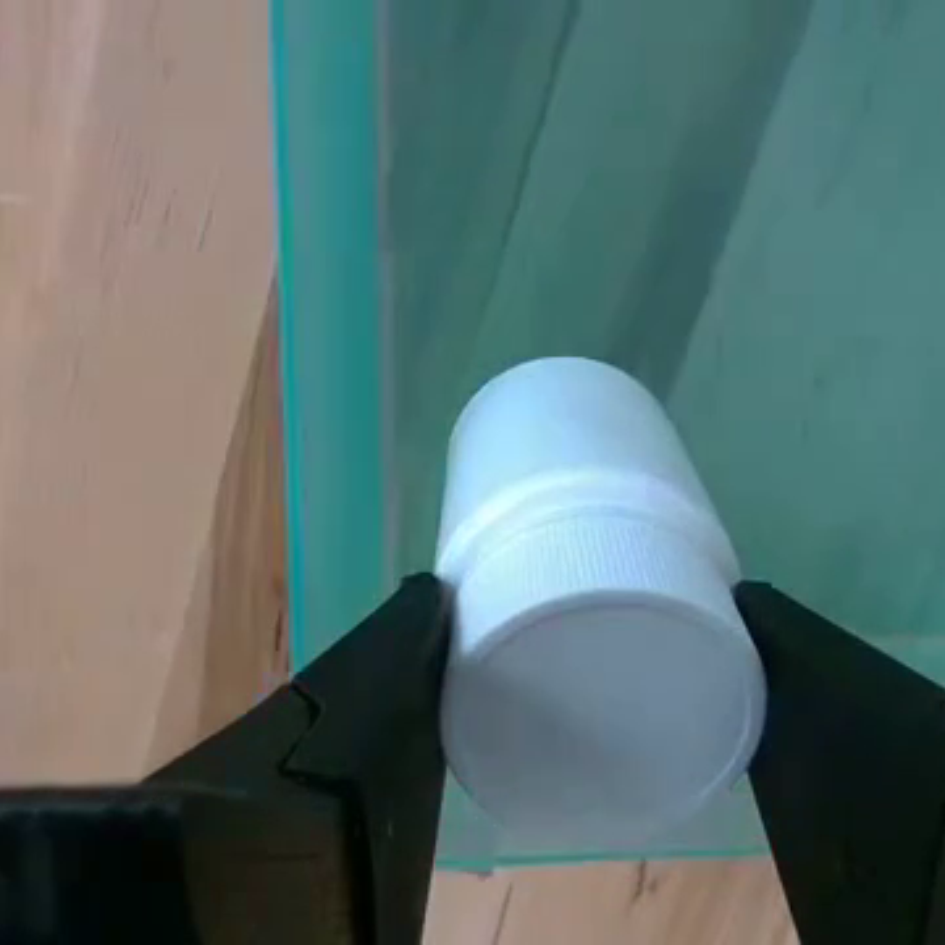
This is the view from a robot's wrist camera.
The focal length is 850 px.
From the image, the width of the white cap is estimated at 3.0 cm.
